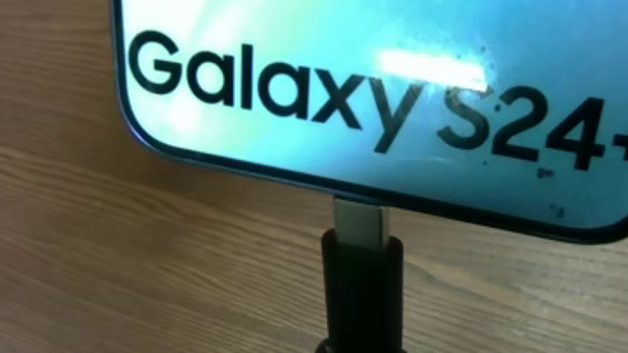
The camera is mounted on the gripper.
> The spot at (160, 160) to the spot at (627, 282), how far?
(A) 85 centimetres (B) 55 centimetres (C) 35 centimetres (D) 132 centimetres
(C) 35 centimetres
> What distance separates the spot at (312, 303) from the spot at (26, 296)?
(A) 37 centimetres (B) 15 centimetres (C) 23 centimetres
(C) 23 centimetres
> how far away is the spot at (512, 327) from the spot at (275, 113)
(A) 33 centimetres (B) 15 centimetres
(A) 33 centimetres
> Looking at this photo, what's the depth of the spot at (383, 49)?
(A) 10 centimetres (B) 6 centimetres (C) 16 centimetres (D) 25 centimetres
(B) 6 centimetres
